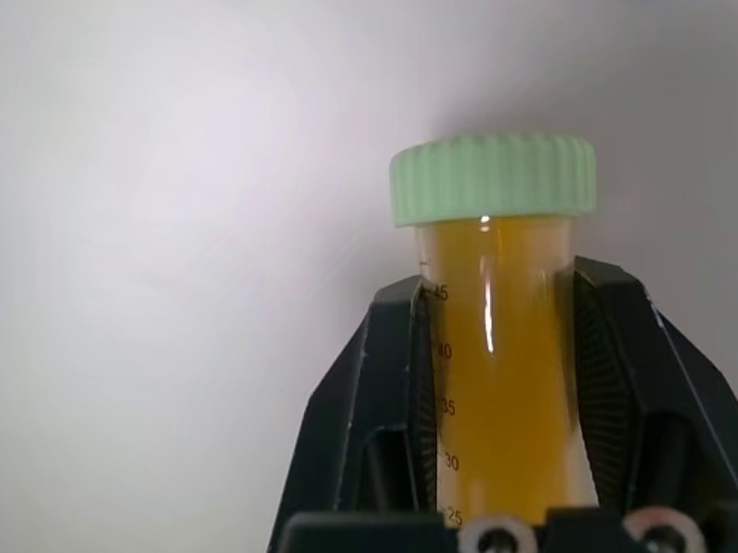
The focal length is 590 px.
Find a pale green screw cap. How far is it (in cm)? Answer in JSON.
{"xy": [495, 179], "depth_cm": 8.2}
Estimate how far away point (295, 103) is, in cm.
11.9
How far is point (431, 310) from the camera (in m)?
0.094
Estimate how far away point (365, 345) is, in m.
0.077
